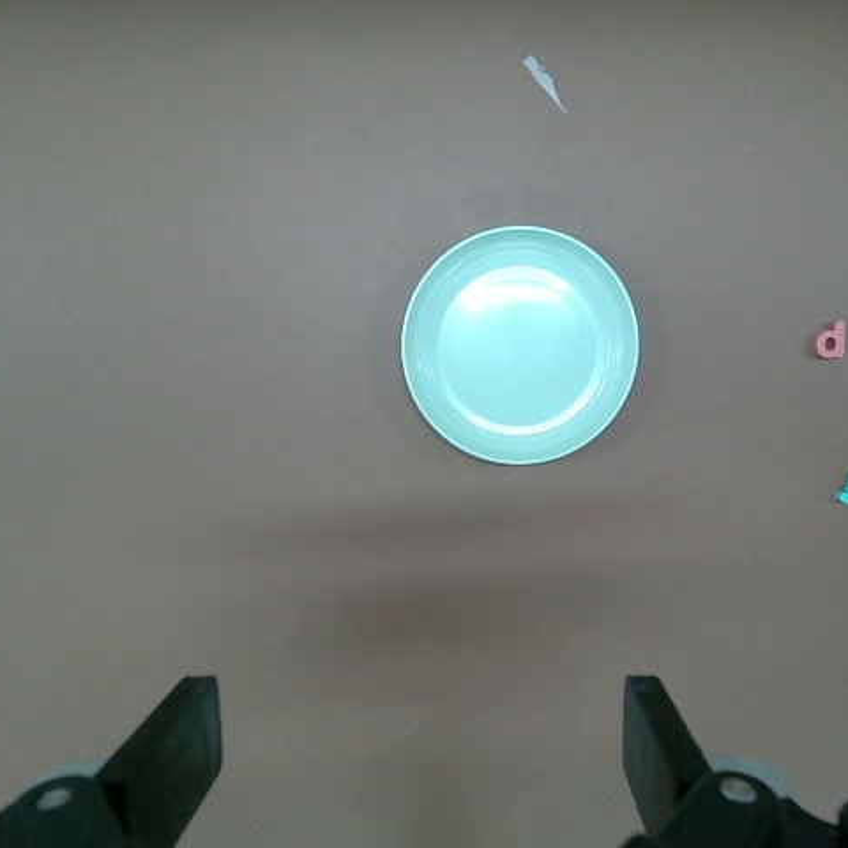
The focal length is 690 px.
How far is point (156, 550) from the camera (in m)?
0.607
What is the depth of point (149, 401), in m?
0.592
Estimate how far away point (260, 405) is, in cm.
59.5
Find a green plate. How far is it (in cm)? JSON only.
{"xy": [522, 322], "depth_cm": 58.8}
